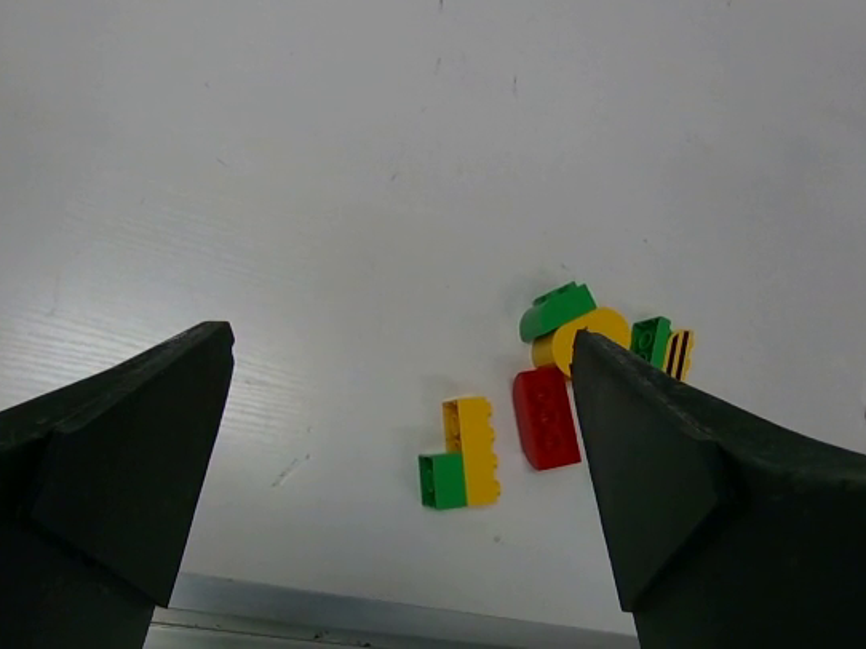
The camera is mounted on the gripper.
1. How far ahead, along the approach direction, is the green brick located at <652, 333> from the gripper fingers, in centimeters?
In the pointing direction, the distance still to close between the jaws and the green brick located at <652, 333> is 17.0 cm.
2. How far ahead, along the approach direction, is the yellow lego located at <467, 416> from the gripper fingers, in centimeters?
In the pointing direction, the distance still to close between the jaws and the yellow lego located at <467, 416> is 9.3 cm.
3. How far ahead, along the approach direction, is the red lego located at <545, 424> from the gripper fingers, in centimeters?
In the pointing direction, the distance still to close between the jaws and the red lego located at <545, 424> is 10.0 cm.
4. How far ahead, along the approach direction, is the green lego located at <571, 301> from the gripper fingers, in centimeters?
In the pointing direction, the distance still to close between the jaws and the green lego located at <571, 301> is 17.3 cm.
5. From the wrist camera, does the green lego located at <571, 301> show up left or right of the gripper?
In the photo, the green lego located at <571, 301> is found to the right of the gripper.
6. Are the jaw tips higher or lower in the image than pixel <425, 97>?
In the image, the jaw tips appear lower than pixel <425, 97>.
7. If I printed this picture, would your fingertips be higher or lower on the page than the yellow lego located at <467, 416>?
In the picture, the fingertips appear higher than the yellow lego located at <467, 416>.
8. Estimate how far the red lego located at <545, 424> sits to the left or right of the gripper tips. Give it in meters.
Compared with the fingertips, the red lego located at <545, 424> sits off to the side by 0.084 m to the right.
